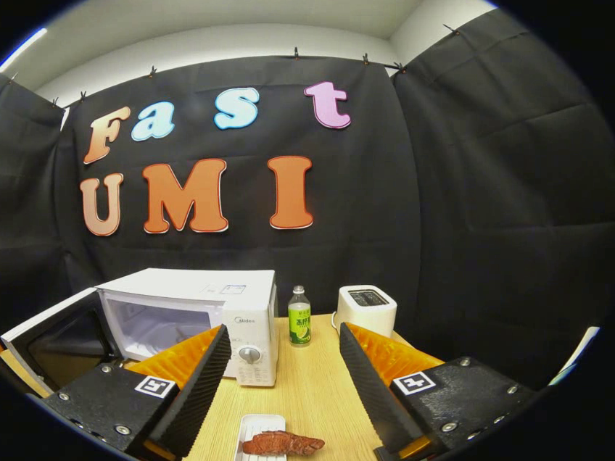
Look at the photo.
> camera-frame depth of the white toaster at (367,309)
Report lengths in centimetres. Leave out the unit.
51.0
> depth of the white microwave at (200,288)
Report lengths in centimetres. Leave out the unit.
44.3
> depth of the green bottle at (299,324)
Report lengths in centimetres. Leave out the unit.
57.7
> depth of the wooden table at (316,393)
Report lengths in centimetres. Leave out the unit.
36.6
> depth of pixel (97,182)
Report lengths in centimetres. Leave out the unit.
72.2
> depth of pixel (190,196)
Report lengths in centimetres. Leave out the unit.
78.3
